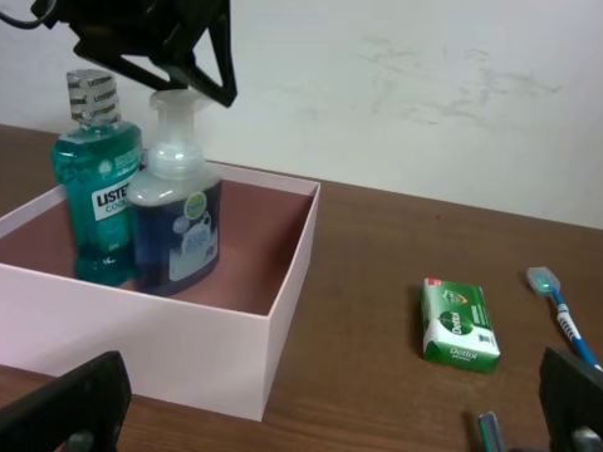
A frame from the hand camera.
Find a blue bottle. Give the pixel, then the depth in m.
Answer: x=179, y=214, 0.33m
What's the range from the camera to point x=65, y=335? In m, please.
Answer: I'd say 0.25m.
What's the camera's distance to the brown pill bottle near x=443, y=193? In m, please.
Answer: I don't see a brown pill bottle.
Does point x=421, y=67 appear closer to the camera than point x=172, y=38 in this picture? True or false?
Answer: false
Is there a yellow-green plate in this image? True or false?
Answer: false
